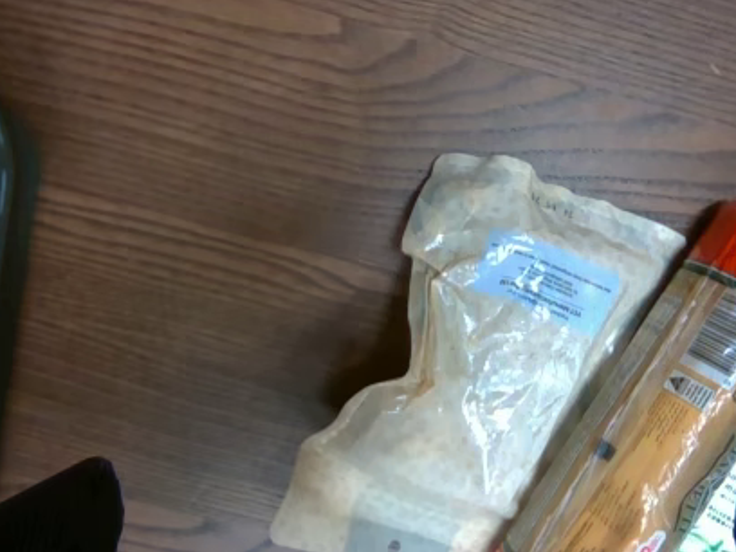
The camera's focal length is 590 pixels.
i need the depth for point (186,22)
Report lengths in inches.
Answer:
Around 12.3 in.
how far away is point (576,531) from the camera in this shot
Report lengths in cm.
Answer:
Looks like 27.8 cm.
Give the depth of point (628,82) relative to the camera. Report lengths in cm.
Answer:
Depth: 30.3 cm.
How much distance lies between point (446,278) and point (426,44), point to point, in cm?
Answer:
That's roughly 12.7 cm.
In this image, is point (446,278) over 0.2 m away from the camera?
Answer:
Yes
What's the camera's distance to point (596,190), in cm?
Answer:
That's 30.9 cm.
